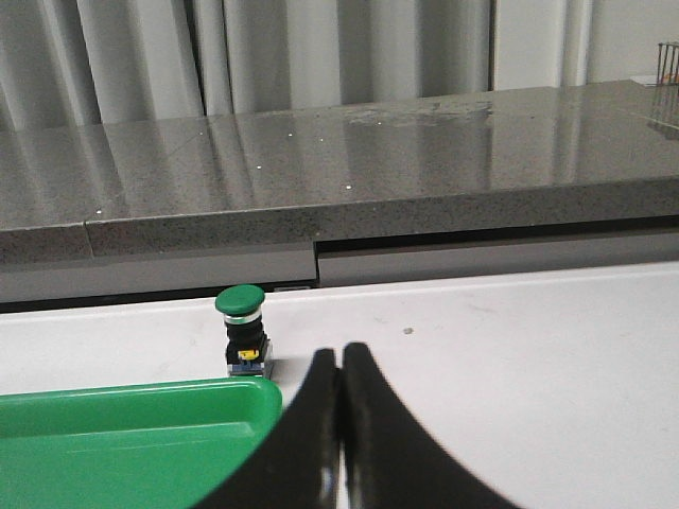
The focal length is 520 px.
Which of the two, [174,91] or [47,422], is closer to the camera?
[47,422]

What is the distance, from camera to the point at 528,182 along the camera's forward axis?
0.518 metres

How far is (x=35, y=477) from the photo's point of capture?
35.4cm

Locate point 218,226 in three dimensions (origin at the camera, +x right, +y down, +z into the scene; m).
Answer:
(-0.118, -0.016, 0.523)

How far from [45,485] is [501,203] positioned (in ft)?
1.430

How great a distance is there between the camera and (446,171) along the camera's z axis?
58.2cm

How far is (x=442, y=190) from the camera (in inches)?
20.53

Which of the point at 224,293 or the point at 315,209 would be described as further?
the point at 315,209

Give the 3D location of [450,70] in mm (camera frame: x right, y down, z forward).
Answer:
(242, -364, 1113)

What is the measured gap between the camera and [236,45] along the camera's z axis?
1.056 metres

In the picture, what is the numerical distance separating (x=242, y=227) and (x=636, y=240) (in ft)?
1.316

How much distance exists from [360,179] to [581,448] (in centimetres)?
34.3

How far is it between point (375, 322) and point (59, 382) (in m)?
0.279

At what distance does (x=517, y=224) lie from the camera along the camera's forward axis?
1.702ft

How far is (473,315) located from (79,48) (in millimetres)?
996

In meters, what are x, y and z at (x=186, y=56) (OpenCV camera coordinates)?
(-0.304, -0.377, 1.067)

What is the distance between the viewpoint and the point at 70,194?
62.9 centimetres

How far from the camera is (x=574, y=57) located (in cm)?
104.8

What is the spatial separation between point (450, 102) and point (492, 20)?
0.212m

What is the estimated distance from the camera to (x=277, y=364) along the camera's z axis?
44.7 centimetres

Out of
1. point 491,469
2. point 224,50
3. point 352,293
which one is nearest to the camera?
point 491,469

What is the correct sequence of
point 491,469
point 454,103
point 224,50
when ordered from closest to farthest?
point 491,469 < point 454,103 < point 224,50

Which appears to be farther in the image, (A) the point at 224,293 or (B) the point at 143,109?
(B) the point at 143,109
